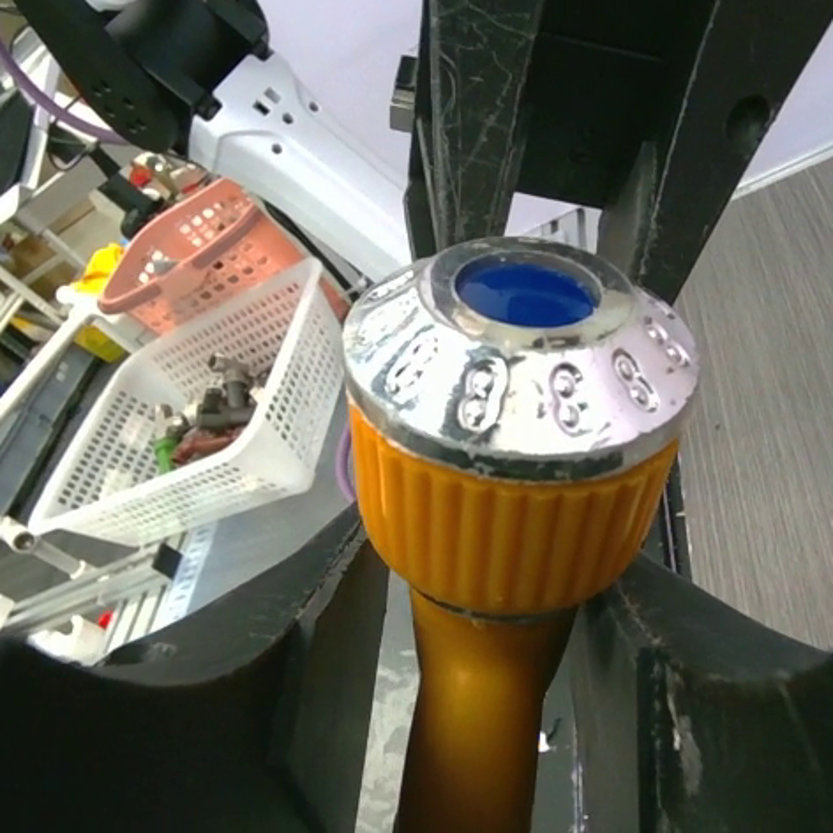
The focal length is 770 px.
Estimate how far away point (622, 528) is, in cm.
9.3
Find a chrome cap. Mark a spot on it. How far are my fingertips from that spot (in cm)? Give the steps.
Where the fingertips would meet: pixel (469, 511), depth ≈ 14.9 cm
Chrome cap: pixel (523, 360), depth ≈ 8.6 cm
Forward = object depth − fingertip depth = 8.6 − 14.9 = -6.3 cm
Right of the fingertips ≈ 0.7 cm
Down from the fingertips ≈ -2.5 cm
Straight-line distance = √(forward² + right² + down²) = √((-6.3)² + 0.7² + (-2.5)²) = 6.8 cm
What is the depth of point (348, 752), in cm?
10.1
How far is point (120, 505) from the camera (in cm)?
70.5
